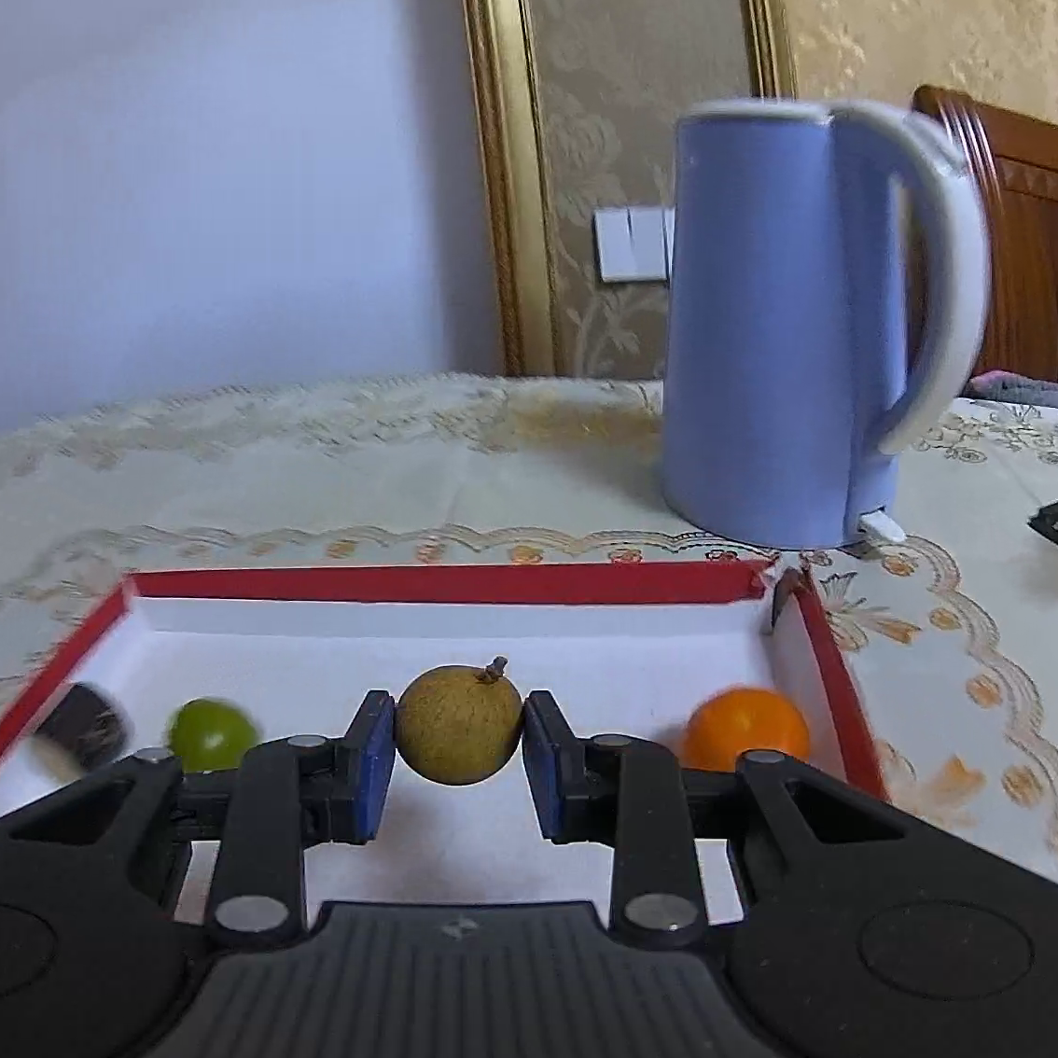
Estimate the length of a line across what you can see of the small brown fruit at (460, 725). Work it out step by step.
Real size ≈ 2.4 cm
Endpoints: (450, 665), (471, 785)
Apparent size = sqrt((471 - 450)^2 + (785 - 665)^2) = 122 px
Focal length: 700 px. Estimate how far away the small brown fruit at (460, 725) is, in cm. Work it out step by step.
Depth = focal length * real size / apparent size = 700 * 2.4 / 122 = 13.8 cm
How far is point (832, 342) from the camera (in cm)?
29.6
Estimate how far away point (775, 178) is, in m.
0.272
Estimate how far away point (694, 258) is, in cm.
32.8
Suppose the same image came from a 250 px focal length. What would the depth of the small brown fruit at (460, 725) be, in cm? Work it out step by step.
Depth = focal length * real size / apparent size = 250 * 2.4 / 122 = 4.9 cm
